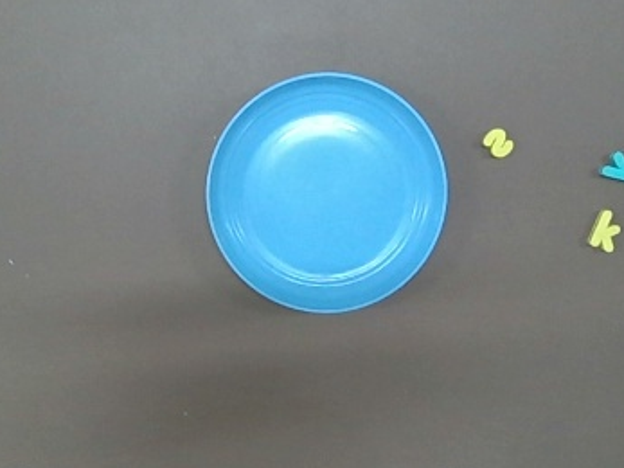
depth of the point at [45, 310] (m)	0.593
estimated depth of the point at [508, 265] (m)	0.613
the point at [364, 339] depth (m)	0.614
